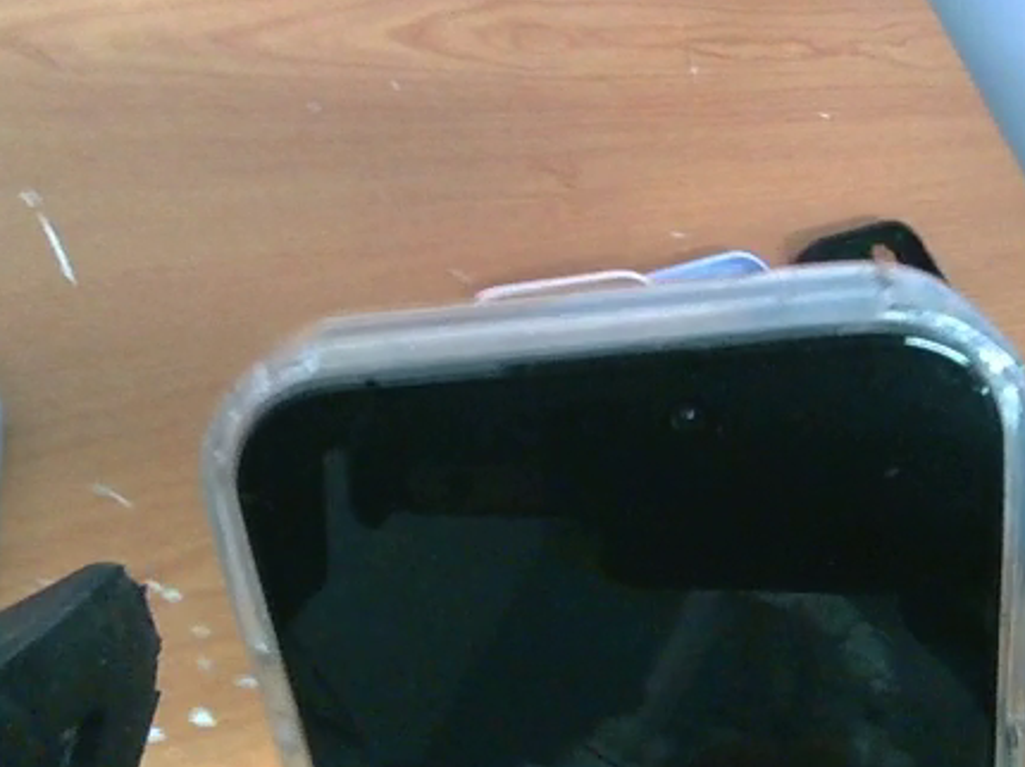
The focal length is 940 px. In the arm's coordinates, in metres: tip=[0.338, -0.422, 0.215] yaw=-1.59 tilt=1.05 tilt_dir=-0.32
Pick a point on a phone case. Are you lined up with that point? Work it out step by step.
Phone case: pixel (842, 296)
Spot straight below the gripper: (584, 622)
Gap right in the image ≈ 0.006 m
Gap up in the image ≈ 0.020 m
Image right, in the arm's axes = (cos(yaw), sin(yaw)) = (cos(-1.59), sin(-1.59)) = (-0.019, -1.000)
Image up, in the arm's axes = (-sin(yaw), cos(yaw)) = (1.000, -0.019)
Move = gap right × image right + gap up × image up = 0.006 × (-0.019, -1.000) + 0.020 × (1.000, -0.019) = (0.020, -0.006) m
New position = tip + move = (0.338, -0.422) + (0.020, -0.006) = (0.358, -0.428) m
Distance to move = √(0.020² + (-0.006)²) = 0.021 m
Lined up (within 0.02 m)? 0.021 ≥ 0.02, so no
